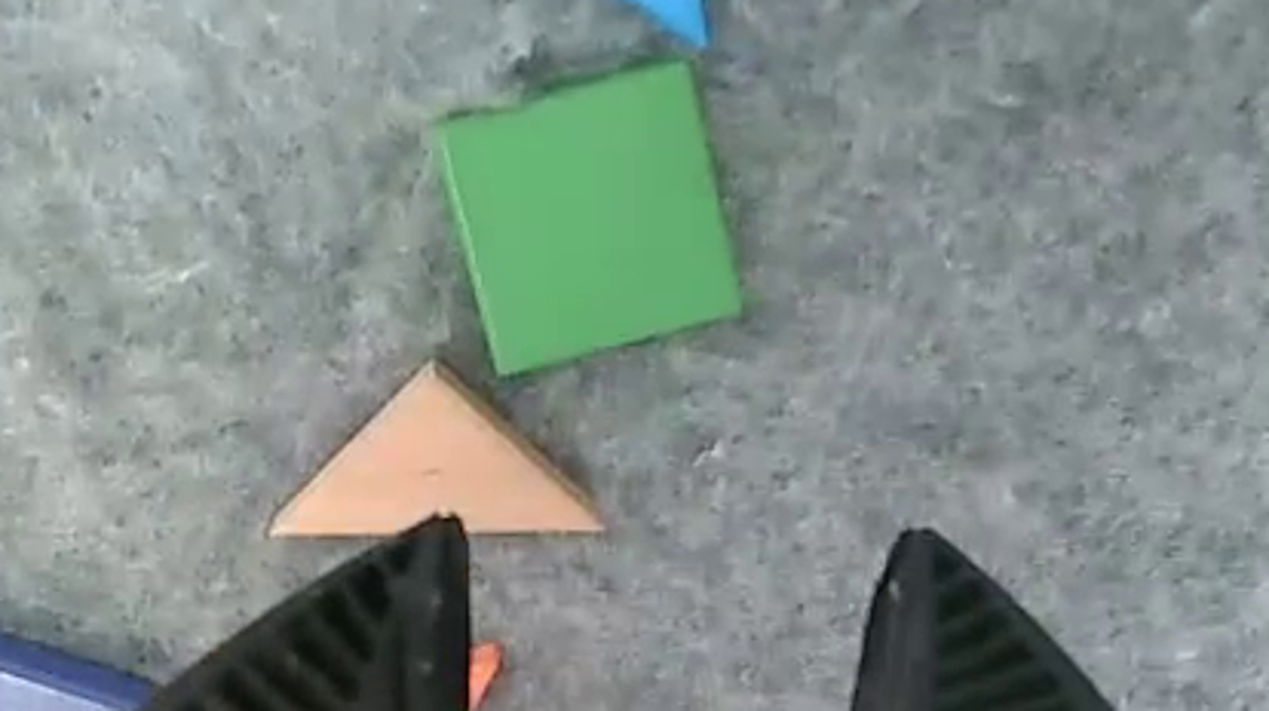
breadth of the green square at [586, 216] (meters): 0.035
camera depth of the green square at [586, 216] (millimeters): 192
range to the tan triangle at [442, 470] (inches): 8.0
